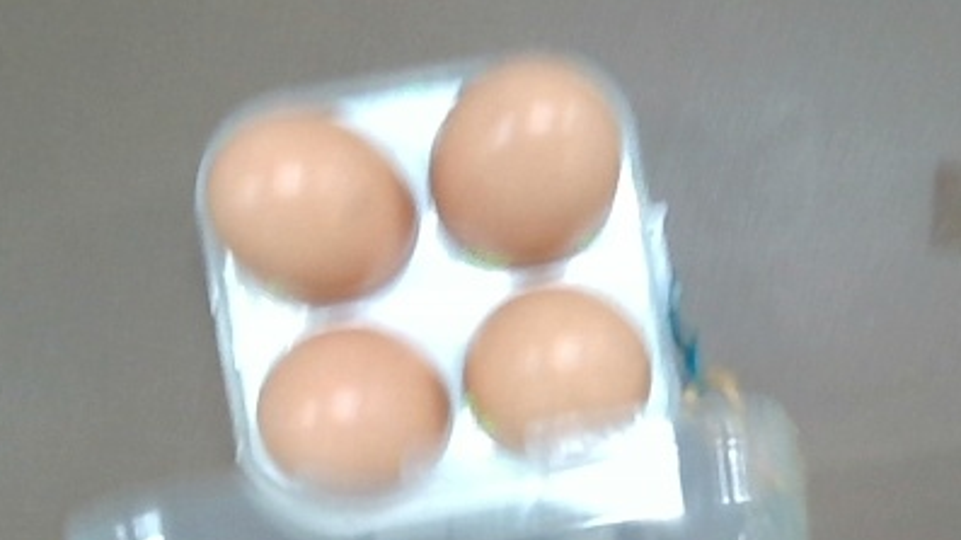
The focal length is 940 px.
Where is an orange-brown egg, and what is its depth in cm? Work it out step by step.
Position in the image: (313, 211)
Opposite edges: (234, 133), (383, 282)
Span in the image = √((383 - 234)² + (282 - 133)²) = 211 px
Actual span ≈ 4.3 cm
Depth = focal length × actual span / span in the image = 940 × 4.3 / 211 = 19.2 cm
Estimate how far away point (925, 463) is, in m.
0.25
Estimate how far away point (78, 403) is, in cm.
24.5
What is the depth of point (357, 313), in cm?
21.0
